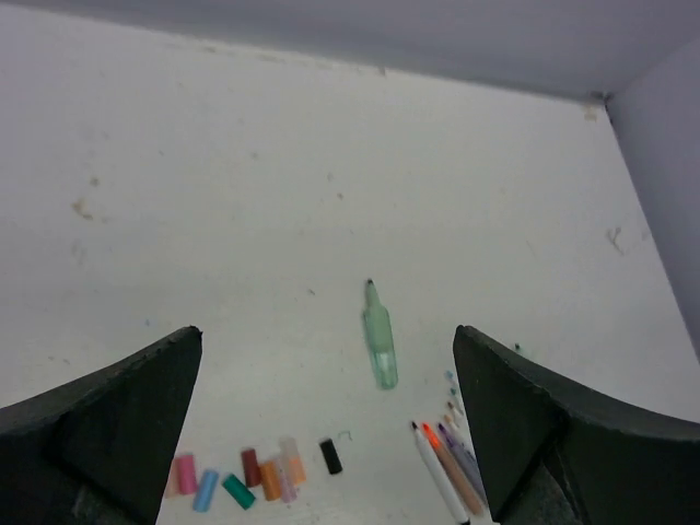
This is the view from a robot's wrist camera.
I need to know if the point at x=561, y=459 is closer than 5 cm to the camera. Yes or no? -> No
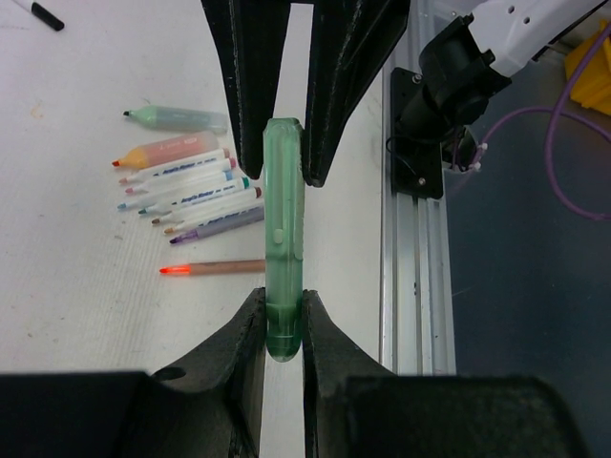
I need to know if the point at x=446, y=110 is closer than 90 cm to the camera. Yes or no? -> Yes
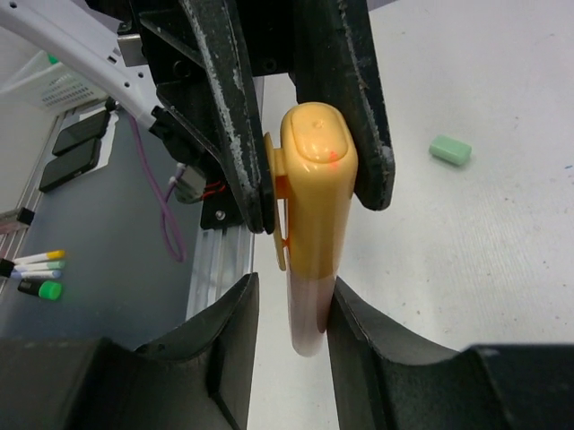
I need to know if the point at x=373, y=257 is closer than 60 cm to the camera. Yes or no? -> Yes
